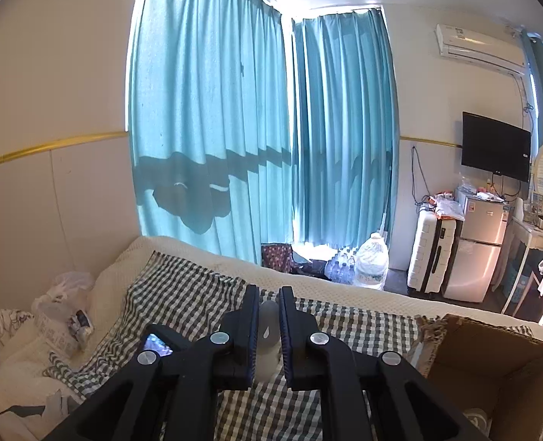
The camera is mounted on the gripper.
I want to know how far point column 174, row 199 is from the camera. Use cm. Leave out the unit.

109.1

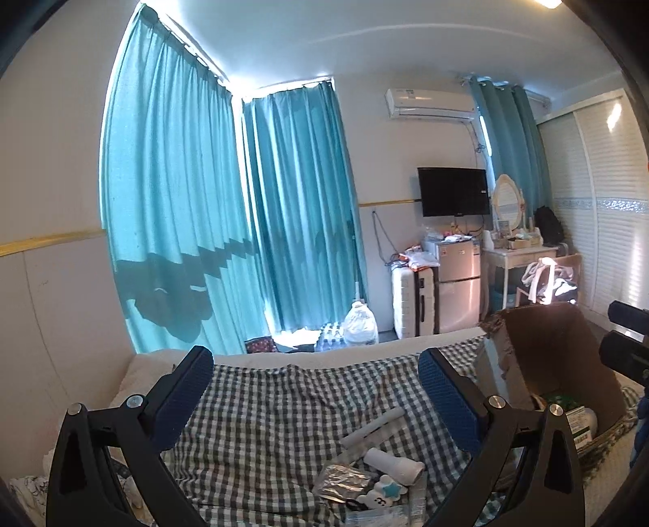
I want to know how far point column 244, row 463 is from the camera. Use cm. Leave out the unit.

32.5

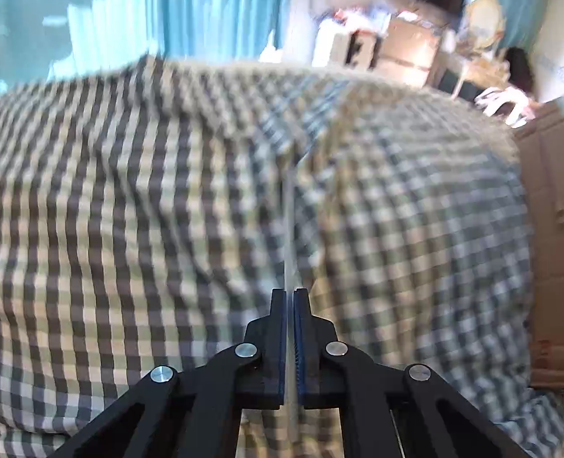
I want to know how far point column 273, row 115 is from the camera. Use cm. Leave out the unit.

25.0

